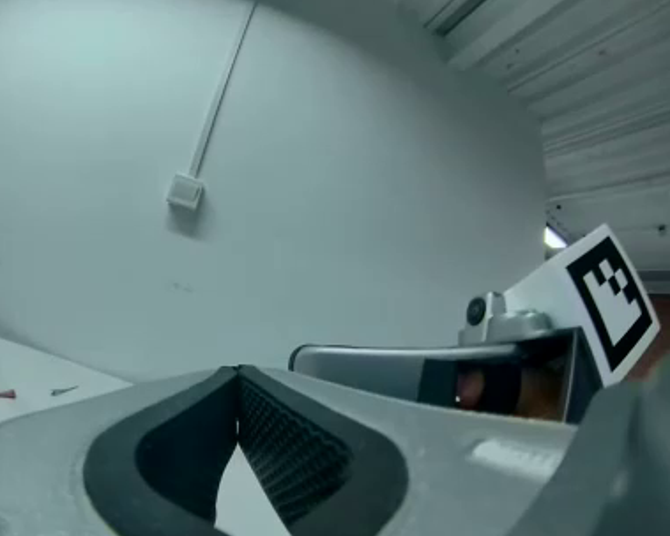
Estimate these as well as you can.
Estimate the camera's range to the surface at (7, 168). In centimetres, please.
About 36.8 cm from the camera.

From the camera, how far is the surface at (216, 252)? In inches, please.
Approximately 28.2 in.

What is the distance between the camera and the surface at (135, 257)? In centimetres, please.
Around 59.8 cm.

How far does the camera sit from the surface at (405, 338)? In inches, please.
Its depth is about 43.1 in.

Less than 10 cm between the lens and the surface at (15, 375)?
No

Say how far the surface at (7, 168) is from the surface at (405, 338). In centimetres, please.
It's about 153.7 cm.

